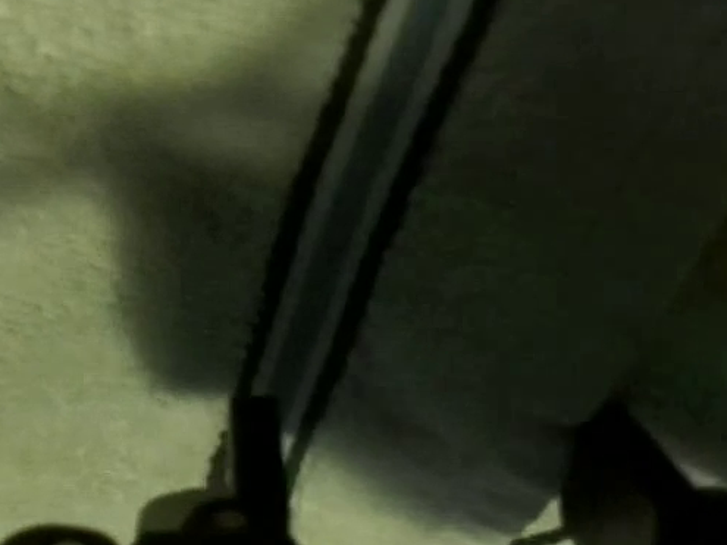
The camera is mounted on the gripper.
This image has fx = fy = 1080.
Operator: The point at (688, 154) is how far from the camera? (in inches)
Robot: About 5.5 in.
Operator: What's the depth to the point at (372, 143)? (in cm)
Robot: About 14.4 cm.
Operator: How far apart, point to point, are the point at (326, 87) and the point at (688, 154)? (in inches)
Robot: About 1.8 in.
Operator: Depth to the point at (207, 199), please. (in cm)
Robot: About 15.3 cm.
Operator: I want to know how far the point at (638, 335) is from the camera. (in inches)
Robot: About 6.2 in.
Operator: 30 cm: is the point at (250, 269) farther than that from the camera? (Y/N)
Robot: N.
